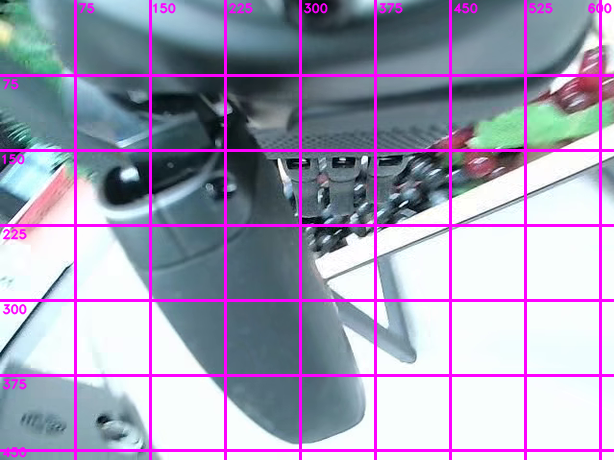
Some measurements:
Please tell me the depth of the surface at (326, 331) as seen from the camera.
6.9cm

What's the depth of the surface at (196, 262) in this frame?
5.1cm

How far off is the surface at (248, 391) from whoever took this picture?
6.6cm

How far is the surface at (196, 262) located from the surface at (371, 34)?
4.4cm

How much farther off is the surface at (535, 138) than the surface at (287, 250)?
10.2cm

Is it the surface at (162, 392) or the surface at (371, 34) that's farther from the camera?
the surface at (162, 392)

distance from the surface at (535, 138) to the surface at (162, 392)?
122.8cm

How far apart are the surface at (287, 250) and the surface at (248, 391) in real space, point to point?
3.4cm

